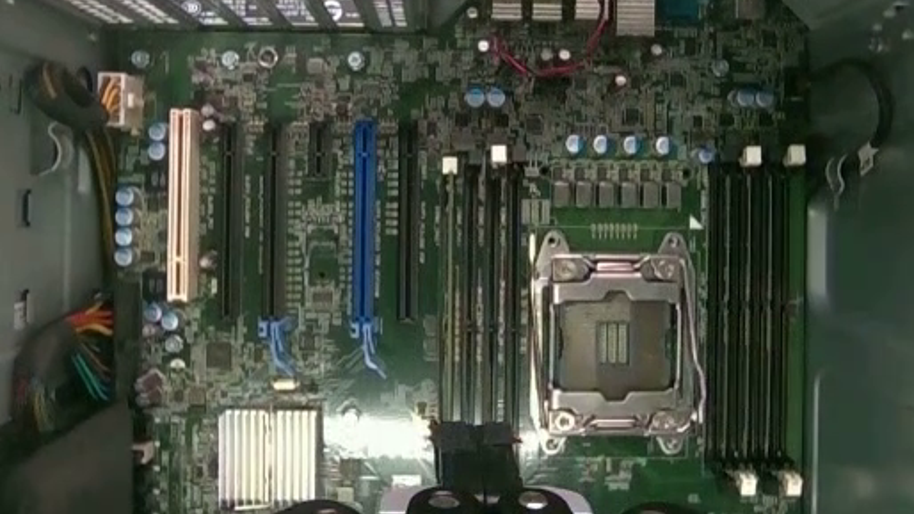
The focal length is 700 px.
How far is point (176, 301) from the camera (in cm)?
32.3
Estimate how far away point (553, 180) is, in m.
0.33
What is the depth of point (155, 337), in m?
0.33
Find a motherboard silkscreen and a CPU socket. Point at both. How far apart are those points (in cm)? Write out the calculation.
Motherboard silkscreen: at (392, 176), depth ≈ 32.9 cm
CPU socket: at (616, 367), depth ≈ 32.7 cm
Difference in the image plane ≈ 13.8 cm
Depth difference = 32.9 - 32.7 = 0.2 cm
Total distance = √(difference in the image plane² + depth difference²) = √(13.8² + 0.2²) = 13.8 cm
